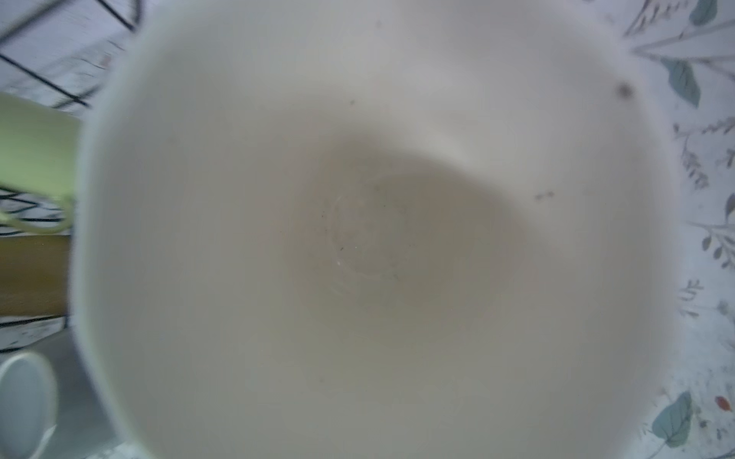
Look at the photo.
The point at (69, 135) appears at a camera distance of 24.4 centimeters.
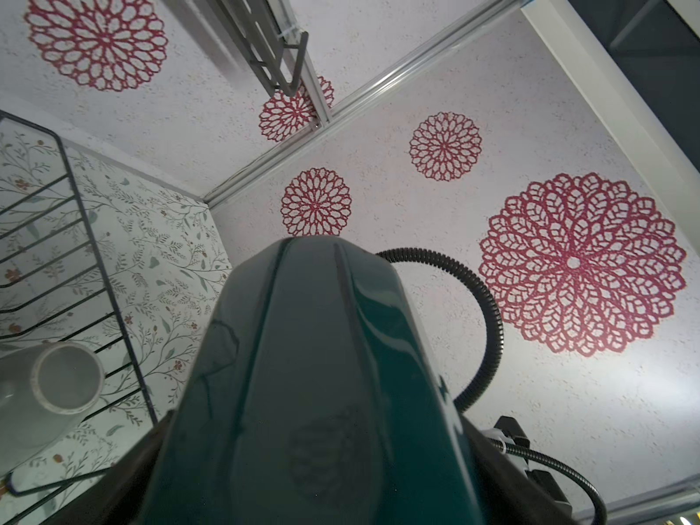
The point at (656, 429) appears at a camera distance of 69.4 centimeters.
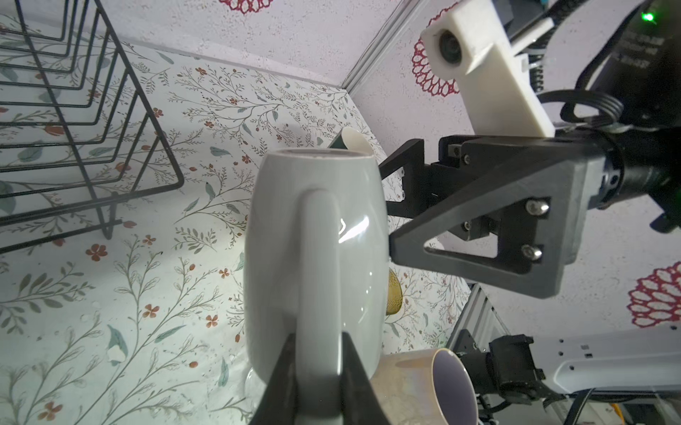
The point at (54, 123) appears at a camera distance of 27.8 centimeters.
